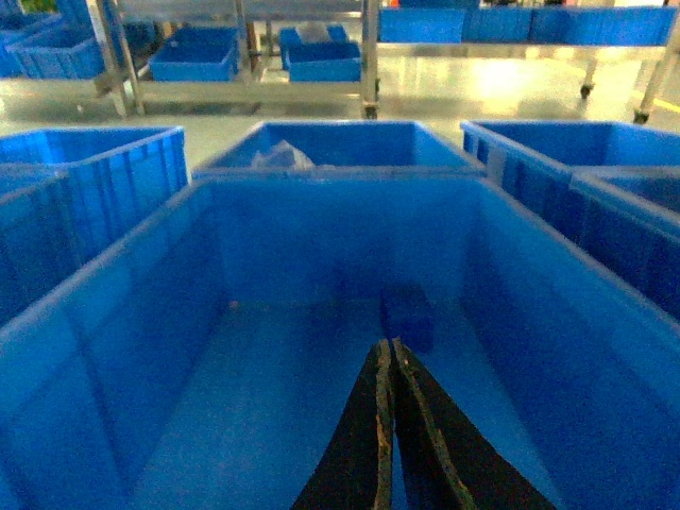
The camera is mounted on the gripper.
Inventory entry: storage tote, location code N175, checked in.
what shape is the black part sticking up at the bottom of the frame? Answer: It tapers upward to a narrow point.
So how far is the surface at (85, 288) from the blue bin at (318, 318)? In meters, please. Tell me briefly. Answer: Looks like 0.283 m.
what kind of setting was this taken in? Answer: an indoor storage area with rows of bins
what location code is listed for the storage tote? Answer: The storage tote's location code is N175.
the depth at the blue bin at (318, 318)? In meters, please. Answer in a sentence. Answer: The depth is 0.499 m.
Which is at a greater distance from the camera, the surface at (344, 336) or the surface at (488, 159)? Tell me briefly. Answer: The surface at (488, 159), by depth.
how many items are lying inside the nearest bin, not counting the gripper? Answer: just one
Depth reading at the surface at (261, 124)? In meters, please. Answer in a sentence. Answer: Its depth is about 0.862 m.
